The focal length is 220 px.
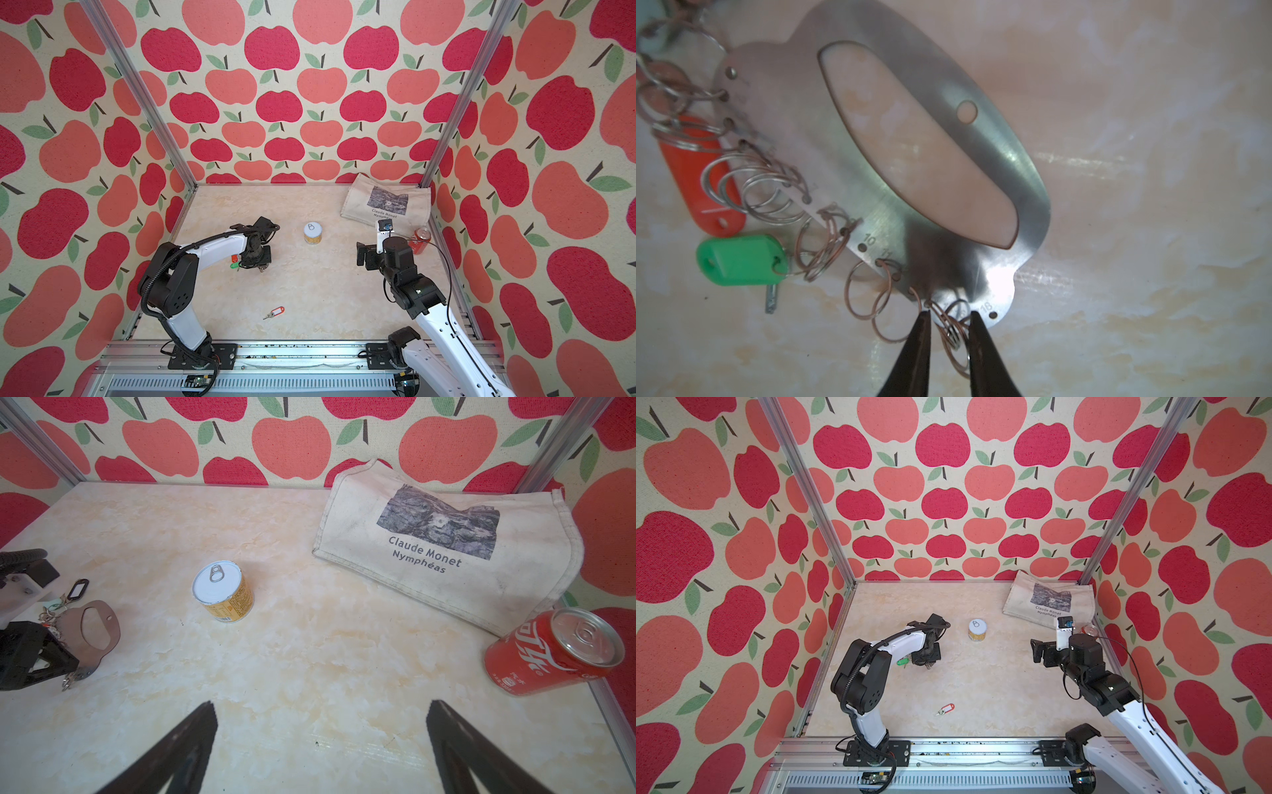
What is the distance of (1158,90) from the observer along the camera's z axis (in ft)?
0.273

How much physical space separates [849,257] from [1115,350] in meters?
0.141

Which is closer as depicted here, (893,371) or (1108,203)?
(893,371)

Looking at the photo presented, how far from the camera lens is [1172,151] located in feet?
0.291

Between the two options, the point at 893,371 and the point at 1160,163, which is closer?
the point at 893,371

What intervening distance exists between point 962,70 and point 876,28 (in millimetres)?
34

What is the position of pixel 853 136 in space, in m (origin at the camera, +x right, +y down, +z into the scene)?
(-0.039, -0.022, 0.091)

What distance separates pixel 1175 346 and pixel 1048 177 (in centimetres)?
10.9

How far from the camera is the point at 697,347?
0.123 metres

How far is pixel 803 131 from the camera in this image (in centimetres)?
9.1

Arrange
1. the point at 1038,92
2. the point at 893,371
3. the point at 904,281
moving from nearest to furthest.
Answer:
1. the point at 893,371
2. the point at 1038,92
3. the point at 904,281

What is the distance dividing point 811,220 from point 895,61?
7.3cm

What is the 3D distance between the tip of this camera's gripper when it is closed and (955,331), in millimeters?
20

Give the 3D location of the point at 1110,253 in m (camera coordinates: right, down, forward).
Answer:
(0.074, 0.025, 0.101)

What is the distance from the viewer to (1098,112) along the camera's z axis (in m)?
0.086

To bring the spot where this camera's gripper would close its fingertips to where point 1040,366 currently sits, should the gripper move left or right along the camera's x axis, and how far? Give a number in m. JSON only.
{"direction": "right", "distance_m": 0.050}

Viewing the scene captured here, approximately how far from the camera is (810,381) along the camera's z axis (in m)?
0.127

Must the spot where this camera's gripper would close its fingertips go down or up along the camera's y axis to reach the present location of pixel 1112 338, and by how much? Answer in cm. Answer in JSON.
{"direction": "down", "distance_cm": 1.8}

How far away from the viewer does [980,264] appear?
0.104 metres

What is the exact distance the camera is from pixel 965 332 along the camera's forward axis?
109mm

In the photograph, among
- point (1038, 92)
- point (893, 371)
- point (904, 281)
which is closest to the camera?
point (893, 371)

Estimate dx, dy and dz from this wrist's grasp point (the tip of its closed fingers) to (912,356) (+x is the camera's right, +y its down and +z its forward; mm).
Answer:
(-11, -4, -25)

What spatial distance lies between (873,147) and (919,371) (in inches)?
2.99

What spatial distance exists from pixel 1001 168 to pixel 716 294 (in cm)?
15.4

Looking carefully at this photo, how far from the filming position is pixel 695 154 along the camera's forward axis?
0.299 feet

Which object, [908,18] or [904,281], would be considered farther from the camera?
[904,281]

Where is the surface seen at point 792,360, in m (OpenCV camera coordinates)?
(-0.087, 0.087, 0.123)
